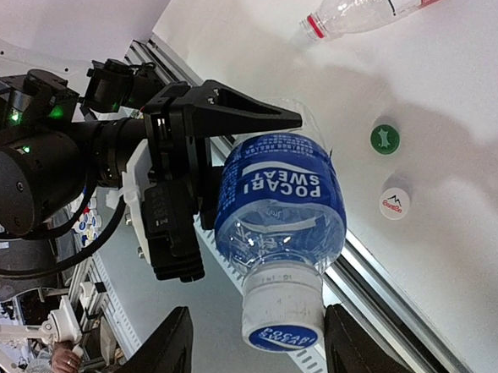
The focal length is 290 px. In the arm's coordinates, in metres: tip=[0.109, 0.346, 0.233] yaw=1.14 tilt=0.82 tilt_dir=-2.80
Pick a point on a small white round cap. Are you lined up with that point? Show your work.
Small white round cap: pixel (283, 306)
Going straight down, the gripper lands at: (257, 321)
Offset right in the image ≈ 0.012 m
Offset up in the image ≈ 0.009 m
Image right, in the arm's axes = (cos(yaw), sin(yaw)) = (cos(1.14), sin(1.14)) = (0.418, 0.909)
Image up, in the arm's axes = (-sin(yaw), cos(yaw)) = (-0.909, 0.418)
Move = offset right × image right + offset up × image up = 0.012 × (0.418, 0.909) + 0.009 × (-0.909, 0.418) = (-0.003, 0.015) m
Goal = tip + move = (0.109, 0.346) + (-0.003, 0.015) = (0.106, 0.361) m
Length of the move = √((-0.003)² + 0.015²) = 0.015 m
Lined up (within 0.02 m)? 0.015 < 0.02, so yes
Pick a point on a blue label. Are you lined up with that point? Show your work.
Blue label: pixel (278, 338)
Going straight down, the gripper lands at: (257, 321)
Offset right in the image ≈ 0.010 m
Offset up in the image ≈ -0.003 m
Image right, in the arm's axes = (cos(yaw), sin(yaw)) = (cos(1.14), sin(1.14)) = (0.418, 0.909)
Image up, in the arm's axes = (-sin(yaw), cos(yaw)) = (-0.909, 0.418)
Move = offset right × image right + offset up × image up = 0.010 × (0.418, 0.909) + (-0.003) × (-0.909, 0.418) = (0.007, 0.008) m
Goal = tip + move = (0.109, 0.346) + (0.007, 0.008) = (0.116, 0.354) m
Length of the move = √(0.007² + 0.008²) = 0.011 m
Lined up (within 0.02 m)? 0.011 < 0.02, so yes
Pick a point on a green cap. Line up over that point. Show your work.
Green cap: pixel (385, 135)
Going straight down, the gripper lands at: (257, 321)
Offset right in the image ≈ 0.006 m
Offset up in the image ≈ 0.107 m
Image right, in the arm's axes = (cos(yaw), sin(yaw)) = (cos(1.14), sin(1.14)) = (0.418, 0.909)
Image up, in the arm's axes = (-sin(yaw), cos(yaw)) = (-0.909, 0.418)
Move = offset right × image right + offset up × image up = 0.006 × (0.418, 0.909) + 0.107 × (-0.909, 0.418) = (-0.095, 0.050) m
Goal = tip + move = (0.109, 0.346) + (-0.095, 0.050) = (0.014, 0.396) m
Length of the move = √((-0.095)² + 0.050²) = 0.107 m
Lined up to begin with (within 0.02 m)? 0.107 ≥ 0.02, so no
